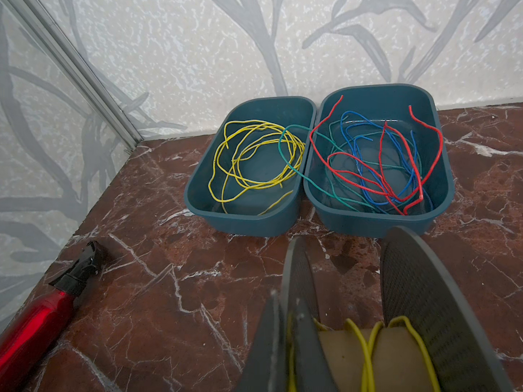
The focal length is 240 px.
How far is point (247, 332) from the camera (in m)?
0.271
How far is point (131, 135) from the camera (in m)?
0.594
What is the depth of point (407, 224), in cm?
25.6
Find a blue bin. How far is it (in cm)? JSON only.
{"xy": [381, 102], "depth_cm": 41.4}
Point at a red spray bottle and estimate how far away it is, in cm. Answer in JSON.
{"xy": [3, 367], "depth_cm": 26.5}
